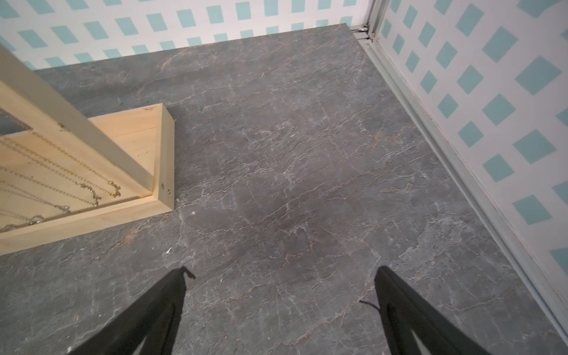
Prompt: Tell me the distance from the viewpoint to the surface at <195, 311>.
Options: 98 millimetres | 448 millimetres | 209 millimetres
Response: 209 millimetres

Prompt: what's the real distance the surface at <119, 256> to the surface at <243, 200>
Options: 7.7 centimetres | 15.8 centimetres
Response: 15.8 centimetres

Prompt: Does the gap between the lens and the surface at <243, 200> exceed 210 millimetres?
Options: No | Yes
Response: Yes

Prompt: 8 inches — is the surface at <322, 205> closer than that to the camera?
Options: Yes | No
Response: No

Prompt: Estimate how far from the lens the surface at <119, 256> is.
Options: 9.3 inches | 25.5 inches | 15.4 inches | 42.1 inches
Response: 9.3 inches

